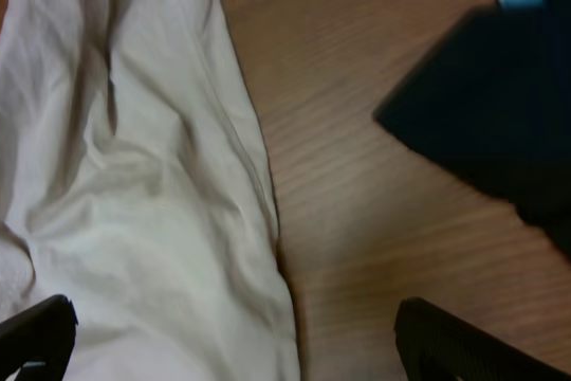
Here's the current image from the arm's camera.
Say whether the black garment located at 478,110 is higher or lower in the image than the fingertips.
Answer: higher
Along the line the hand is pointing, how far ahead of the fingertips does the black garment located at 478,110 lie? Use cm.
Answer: 14.1 centimeters
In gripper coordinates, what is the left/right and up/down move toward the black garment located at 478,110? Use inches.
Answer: right: 5.9 inches / up: 1.1 inches
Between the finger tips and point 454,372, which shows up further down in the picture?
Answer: point 454,372
